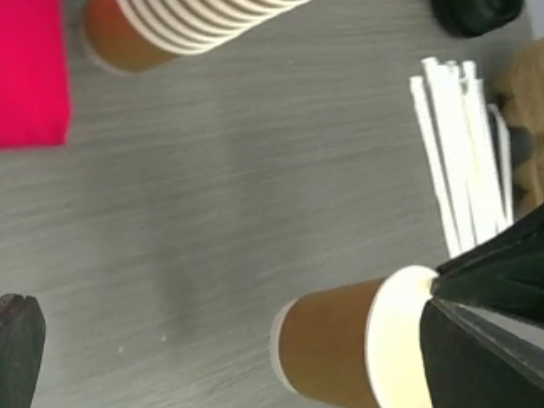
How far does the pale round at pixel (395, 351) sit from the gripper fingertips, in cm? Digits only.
21.2
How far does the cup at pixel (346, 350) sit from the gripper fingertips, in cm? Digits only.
20.5
